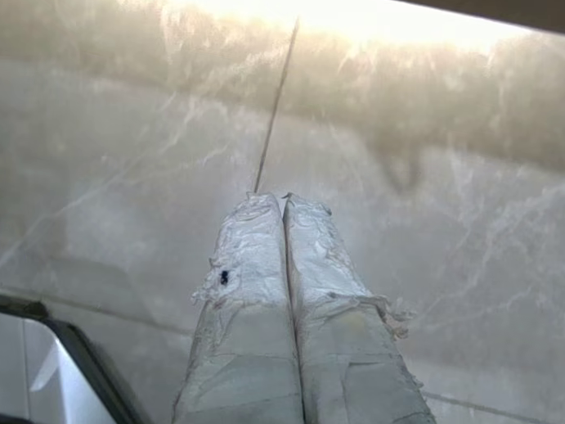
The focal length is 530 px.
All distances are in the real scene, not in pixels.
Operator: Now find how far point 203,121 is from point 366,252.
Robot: 29.3 cm
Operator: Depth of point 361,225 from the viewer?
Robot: 72.6 cm
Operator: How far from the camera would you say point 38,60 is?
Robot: 75.6 cm
